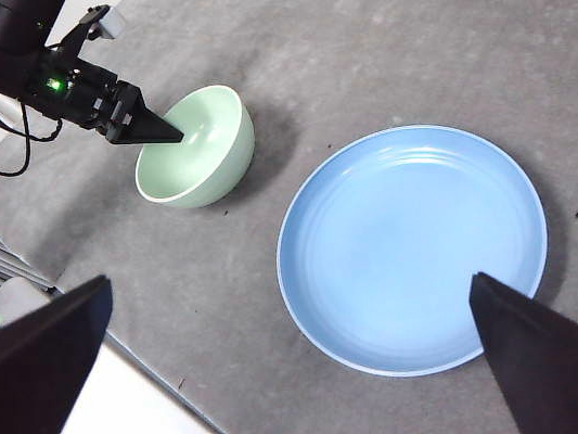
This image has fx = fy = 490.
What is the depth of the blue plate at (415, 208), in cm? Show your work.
Actual size ~ 19.3 cm
Edges: (320, 347), (499, 148)
Apparent size = sqrt((499 - 320)**2 + (347 - 148)**2) = 268 px
Distance from the camera = focal length * actual size / apparent size = 490 * 19.3 / 268 = 35.3 cm
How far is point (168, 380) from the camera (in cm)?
40.9
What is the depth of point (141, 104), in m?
0.487
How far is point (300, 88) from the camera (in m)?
0.526
